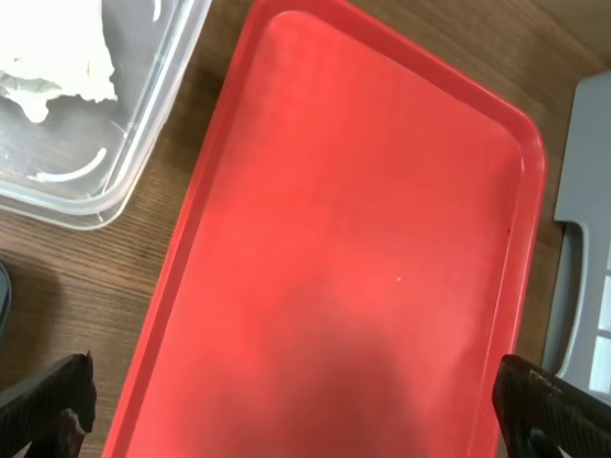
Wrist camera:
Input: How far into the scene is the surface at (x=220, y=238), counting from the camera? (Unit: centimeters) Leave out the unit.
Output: 26.8
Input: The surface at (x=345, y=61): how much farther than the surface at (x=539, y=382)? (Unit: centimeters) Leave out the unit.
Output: 23.5
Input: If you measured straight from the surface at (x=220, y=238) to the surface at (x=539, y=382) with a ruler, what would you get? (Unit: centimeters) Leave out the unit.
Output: 21.5
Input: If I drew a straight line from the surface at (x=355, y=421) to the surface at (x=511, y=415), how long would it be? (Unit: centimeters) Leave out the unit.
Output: 23.7
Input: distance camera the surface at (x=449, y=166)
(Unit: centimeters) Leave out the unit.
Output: 35.3
